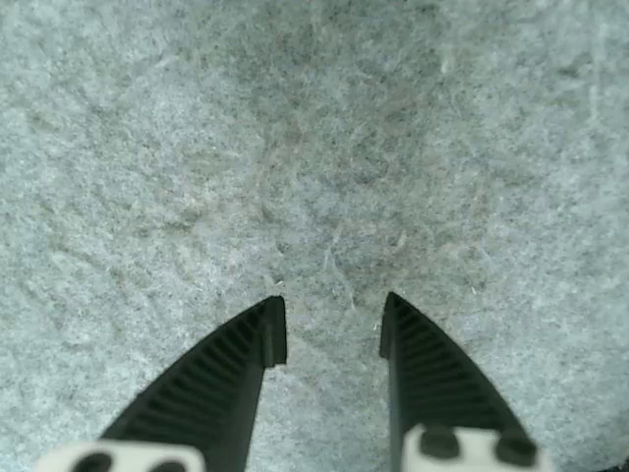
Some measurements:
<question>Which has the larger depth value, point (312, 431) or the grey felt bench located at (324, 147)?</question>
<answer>point (312, 431)</answer>
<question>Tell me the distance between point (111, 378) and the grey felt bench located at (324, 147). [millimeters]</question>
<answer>160 mm</answer>
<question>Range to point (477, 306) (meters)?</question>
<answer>0.183 m</answer>
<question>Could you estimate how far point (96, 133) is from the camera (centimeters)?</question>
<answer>15.9 cm</answer>
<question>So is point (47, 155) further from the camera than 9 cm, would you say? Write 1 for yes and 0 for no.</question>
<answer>1</answer>
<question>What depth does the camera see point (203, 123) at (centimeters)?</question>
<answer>15.6 cm</answer>
